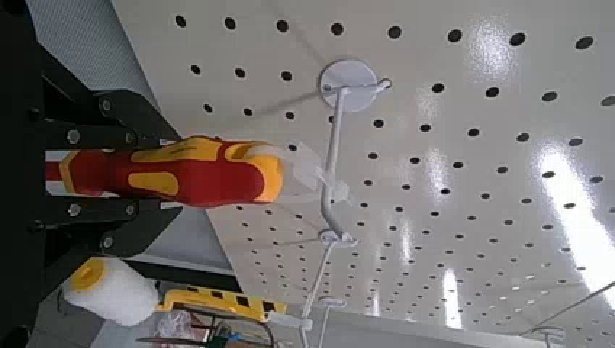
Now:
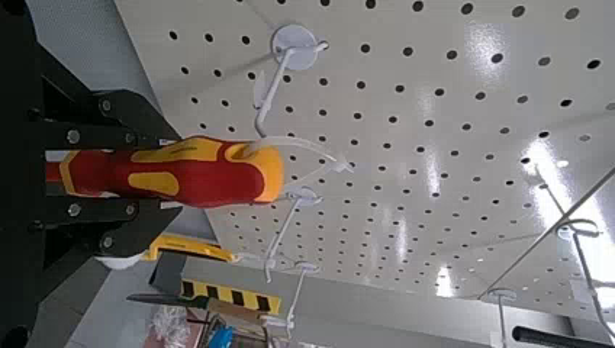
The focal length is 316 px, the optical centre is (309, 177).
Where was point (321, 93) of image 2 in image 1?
[374, 135]
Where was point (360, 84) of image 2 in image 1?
[424, 127]
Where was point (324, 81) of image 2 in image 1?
[379, 123]
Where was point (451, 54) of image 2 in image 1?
[550, 96]
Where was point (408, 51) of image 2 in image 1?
[492, 92]
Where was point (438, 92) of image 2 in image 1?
[522, 137]
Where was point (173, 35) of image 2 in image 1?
[195, 69]
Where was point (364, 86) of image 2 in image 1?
[429, 129]
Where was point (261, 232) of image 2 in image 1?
[285, 269]
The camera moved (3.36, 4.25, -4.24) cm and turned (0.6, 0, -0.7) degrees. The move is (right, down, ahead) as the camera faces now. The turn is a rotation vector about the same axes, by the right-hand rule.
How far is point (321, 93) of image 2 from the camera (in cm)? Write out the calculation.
In image 1: (374, 135)
Lens distortion: small
Without the rotation = (374, 135) rotated by (-0.6, 0, 0.7) degrees = (374, 139)
Parallax in x = 374 - 321 = 53 px
Pixels from centre = 374 - 309 = 65 px
Depth = (focal length * move right - pixels from centre * move ahead) / parallax = (316 * 3.36 - 65 * (-4.24)) / 53 = (1061.76 - (-275.6)) / 53 = 1337.36 / 53 = 25.2 cm
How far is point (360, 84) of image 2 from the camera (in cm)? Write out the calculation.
In image 1: (424, 127)
Lens distortion: small
Without the rotation = (424, 127) rotated by (-0.6, 0, 0.7) degrees = (424, 132)
Parallax in x = 424 - 360 = 64 px
Pixels from centre = 424 - 309 = 115 px
Depth = (focal length * move right - pixels from centre * move ahead) / parallax = (316 * 3.36 - 115 * (-4.24)) / 64 = (1061.76 - (-487.6)) / 64 = 1549.36 / 64 = 24.2 cm
